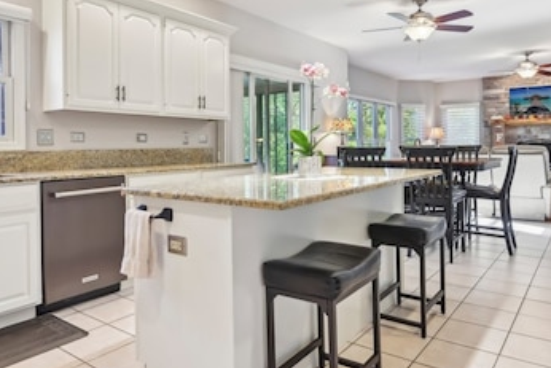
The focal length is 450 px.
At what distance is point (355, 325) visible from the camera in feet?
8.67

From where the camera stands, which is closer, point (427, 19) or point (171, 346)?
point (171, 346)

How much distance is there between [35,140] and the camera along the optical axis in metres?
3.29

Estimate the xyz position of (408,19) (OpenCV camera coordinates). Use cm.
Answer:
(139, -174, 465)

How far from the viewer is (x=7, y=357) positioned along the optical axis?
2.40 metres

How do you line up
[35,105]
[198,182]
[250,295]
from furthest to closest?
1. [35,105]
2. [198,182]
3. [250,295]

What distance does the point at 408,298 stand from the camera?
313 centimetres

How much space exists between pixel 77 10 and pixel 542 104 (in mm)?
10585

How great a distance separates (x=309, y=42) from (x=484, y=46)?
3098mm

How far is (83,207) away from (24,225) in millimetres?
397

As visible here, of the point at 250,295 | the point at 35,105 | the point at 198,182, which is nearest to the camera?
the point at 250,295

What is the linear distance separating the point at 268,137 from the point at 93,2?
2999 millimetres

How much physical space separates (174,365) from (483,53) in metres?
7.85

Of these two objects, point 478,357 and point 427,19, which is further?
point 427,19

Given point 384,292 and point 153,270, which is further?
point 384,292

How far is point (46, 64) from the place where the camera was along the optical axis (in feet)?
10.7

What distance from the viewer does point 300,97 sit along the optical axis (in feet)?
20.9

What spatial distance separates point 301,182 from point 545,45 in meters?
7.08

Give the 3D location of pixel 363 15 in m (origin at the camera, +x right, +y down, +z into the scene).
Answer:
(1.09, -2.12, 5.46)

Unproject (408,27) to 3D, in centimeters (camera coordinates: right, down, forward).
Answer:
(140, -167, 468)

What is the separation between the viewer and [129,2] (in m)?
3.52

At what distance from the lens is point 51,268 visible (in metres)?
2.88

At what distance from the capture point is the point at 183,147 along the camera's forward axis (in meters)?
4.53
